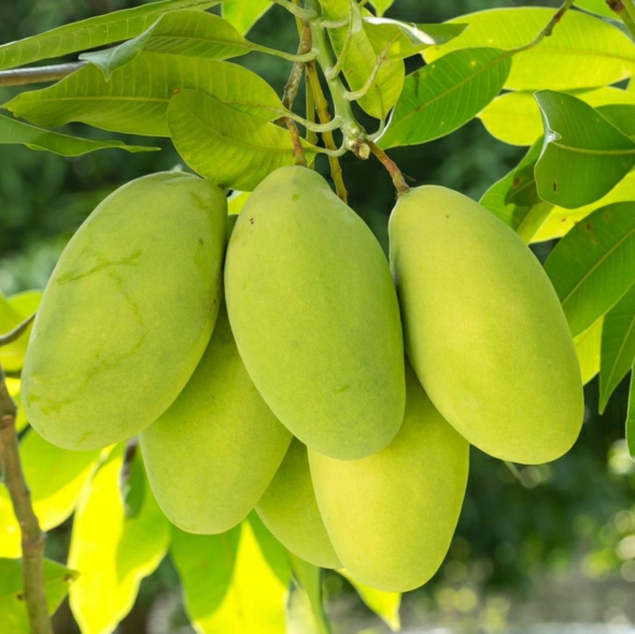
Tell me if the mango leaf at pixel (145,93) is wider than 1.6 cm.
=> yep
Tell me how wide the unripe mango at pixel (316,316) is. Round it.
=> about 7 cm
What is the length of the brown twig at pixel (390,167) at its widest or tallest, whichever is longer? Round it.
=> about 3 cm
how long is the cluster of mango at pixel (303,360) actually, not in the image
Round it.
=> about 25 cm
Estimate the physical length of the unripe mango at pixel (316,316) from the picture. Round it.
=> about 13 cm
